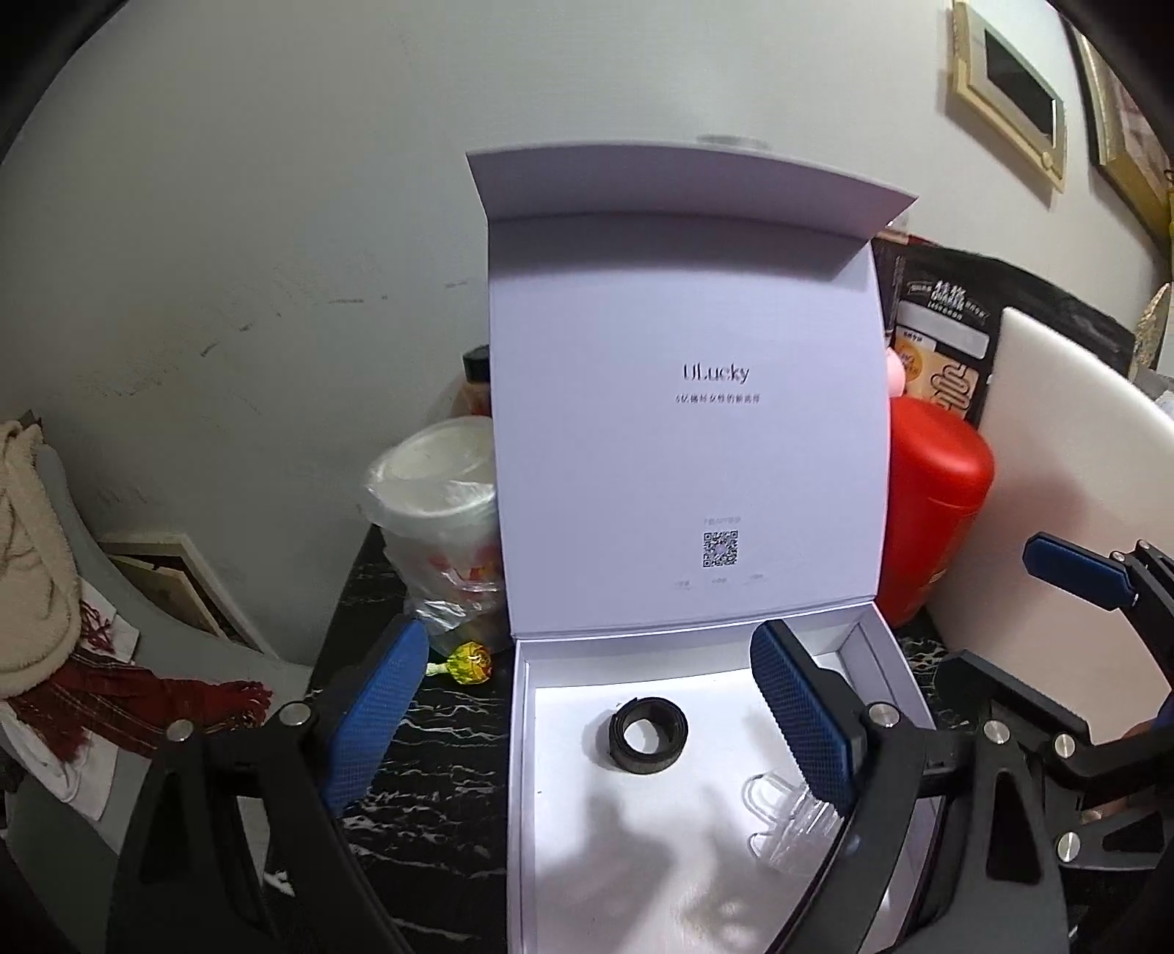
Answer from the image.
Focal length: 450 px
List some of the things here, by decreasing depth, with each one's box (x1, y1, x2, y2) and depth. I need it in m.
1. yellow wrapped lollipop: [426, 641, 492, 685]; 0.261 m
2. black tape roll: [608, 697, 688, 774]; 0.227 m
3. white plastic cup: [366, 416, 504, 652]; 0.216 m
4. white cardboard box: [470, 145, 931, 954]; 0.215 m
5. red plastic bottle: [876, 396, 995, 627]; 0.200 m

